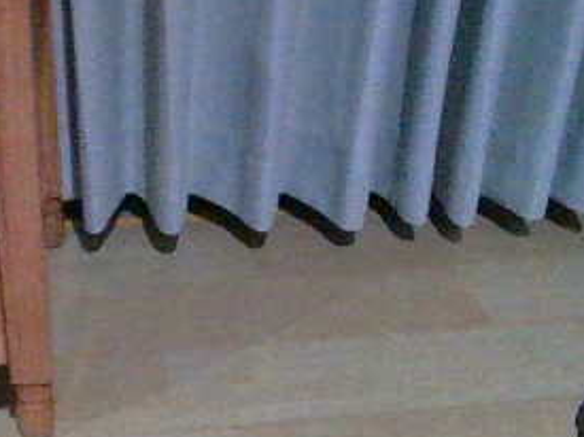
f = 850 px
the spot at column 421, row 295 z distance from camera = 112.0 centimeters.
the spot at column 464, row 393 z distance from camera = 97.1 centimeters.
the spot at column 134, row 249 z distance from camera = 114.8 centimeters.
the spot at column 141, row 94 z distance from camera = 97.7 centimeters.
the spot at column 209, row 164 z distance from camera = 105.7 centimeters.
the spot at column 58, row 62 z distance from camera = 93.3 centimeters.
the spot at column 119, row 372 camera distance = 93.5 centimeters.
